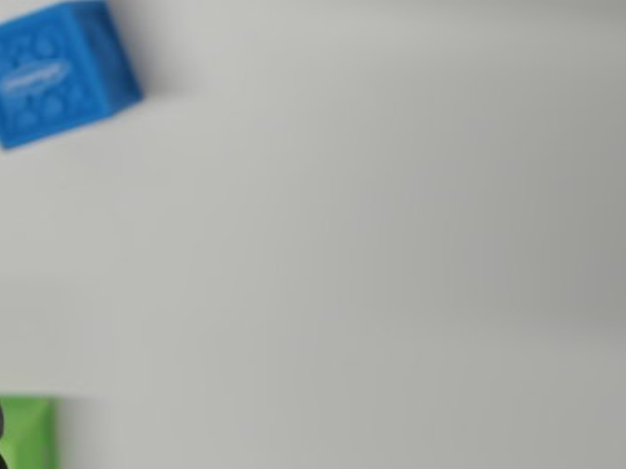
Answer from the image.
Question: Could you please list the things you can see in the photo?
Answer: There is a blue block, part of a green block and a bit of something black on a plain pale grey surface.

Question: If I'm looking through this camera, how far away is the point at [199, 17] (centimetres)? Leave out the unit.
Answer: 45.5

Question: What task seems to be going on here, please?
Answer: It may be a block-handling task, but no action is clearly under way in this photo.

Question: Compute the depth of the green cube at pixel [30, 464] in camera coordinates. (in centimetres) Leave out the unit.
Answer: 49.3

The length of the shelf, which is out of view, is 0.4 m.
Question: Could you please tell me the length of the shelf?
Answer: 0.4 m

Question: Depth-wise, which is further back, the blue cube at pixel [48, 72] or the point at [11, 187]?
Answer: point at [11, 187]

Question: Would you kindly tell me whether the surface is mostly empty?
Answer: Yes, most of the surface is bare.

